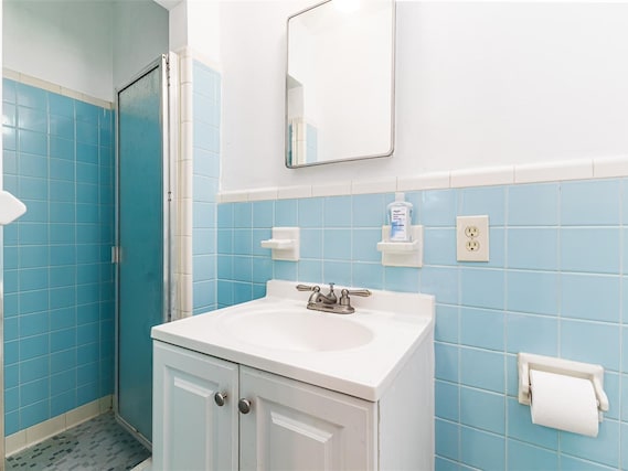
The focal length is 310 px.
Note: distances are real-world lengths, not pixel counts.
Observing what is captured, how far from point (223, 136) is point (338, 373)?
46.1 inches

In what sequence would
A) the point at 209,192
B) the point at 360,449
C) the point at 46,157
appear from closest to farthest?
1. the point at 360,449
2. the point at 209,192
3. the point at 46,157

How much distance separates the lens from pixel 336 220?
108 centimetres

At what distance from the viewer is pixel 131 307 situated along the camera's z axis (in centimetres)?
154

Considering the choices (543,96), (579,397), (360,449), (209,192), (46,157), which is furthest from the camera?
(46,157)

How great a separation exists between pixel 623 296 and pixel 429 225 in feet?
1.51

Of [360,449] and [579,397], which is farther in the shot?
[579,397]

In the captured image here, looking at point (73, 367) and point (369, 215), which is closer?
point (369, 215)

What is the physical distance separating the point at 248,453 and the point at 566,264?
2.83 feet

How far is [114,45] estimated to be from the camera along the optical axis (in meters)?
1.98

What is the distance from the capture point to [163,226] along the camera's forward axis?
1.30 metres

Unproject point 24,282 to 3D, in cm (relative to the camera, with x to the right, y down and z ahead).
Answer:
(-142, 23, 158)

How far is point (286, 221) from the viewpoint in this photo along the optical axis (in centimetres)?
119

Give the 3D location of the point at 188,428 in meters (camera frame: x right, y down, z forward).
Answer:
(-0.31, 0.48, 0.78)

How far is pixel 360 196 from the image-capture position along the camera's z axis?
1.04 m

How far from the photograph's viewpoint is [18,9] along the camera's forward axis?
1600 mm

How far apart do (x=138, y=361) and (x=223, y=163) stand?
1.01m

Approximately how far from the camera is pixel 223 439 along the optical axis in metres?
0.71

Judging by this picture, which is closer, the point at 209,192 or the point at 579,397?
the point at 579,397

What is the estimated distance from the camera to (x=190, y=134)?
129cm

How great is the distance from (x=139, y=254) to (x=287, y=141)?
0.88 meters

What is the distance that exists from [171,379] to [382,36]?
1.19m

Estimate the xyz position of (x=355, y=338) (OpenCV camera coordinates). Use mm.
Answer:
(122, 294, 888)
